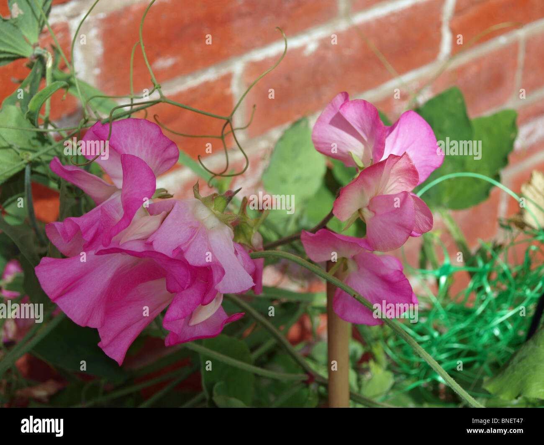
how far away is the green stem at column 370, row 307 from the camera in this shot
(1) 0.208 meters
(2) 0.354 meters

(2) 0.354 meters

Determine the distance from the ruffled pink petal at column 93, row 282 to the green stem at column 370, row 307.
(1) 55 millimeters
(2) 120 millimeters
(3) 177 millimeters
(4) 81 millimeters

(2) 120 millimeters

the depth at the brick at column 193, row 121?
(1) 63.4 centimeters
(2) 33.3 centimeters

(1) 63.4 centimeters

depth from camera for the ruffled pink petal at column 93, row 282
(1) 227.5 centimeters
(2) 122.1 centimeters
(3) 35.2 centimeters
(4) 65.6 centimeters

(3) 35.2 centimeters

